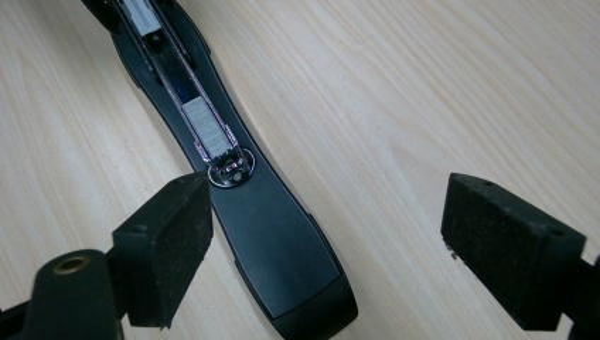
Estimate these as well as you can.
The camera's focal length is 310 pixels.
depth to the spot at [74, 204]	18.4 cm
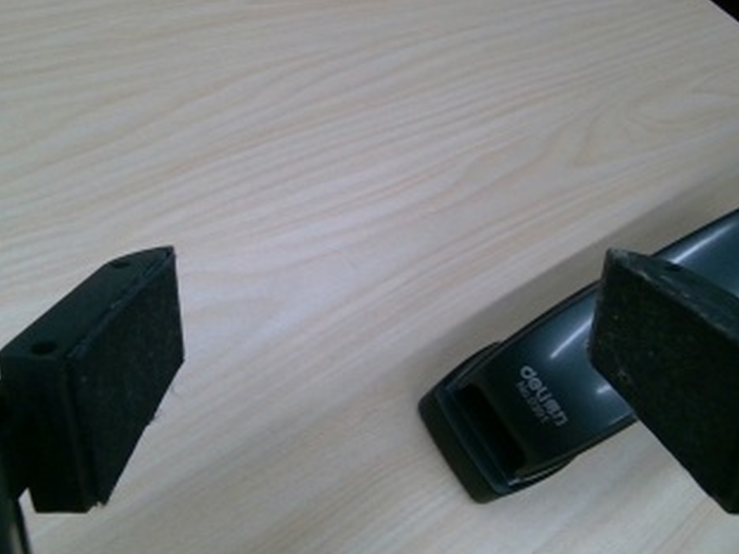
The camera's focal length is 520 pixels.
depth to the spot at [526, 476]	18.0 cm
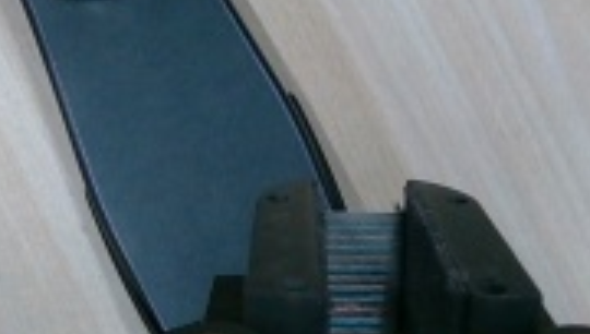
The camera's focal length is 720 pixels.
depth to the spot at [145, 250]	14.9 cm
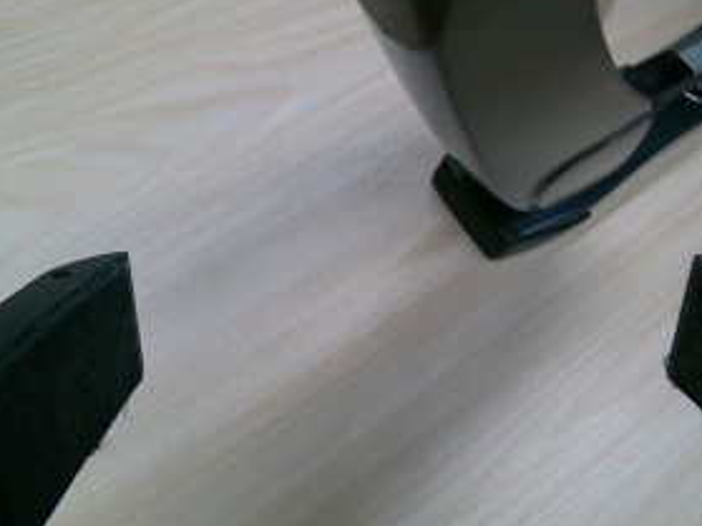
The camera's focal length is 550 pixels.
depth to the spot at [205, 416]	17.6 cm
